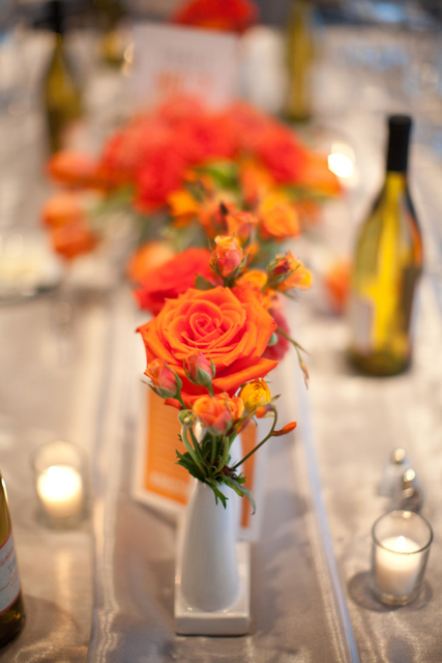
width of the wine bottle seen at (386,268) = 7 centimetres
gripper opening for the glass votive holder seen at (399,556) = 5 centimetres
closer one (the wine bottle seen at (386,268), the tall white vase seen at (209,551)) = The tall white vase
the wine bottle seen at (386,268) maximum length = 29 centimetres
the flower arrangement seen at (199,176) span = 34 centimetres
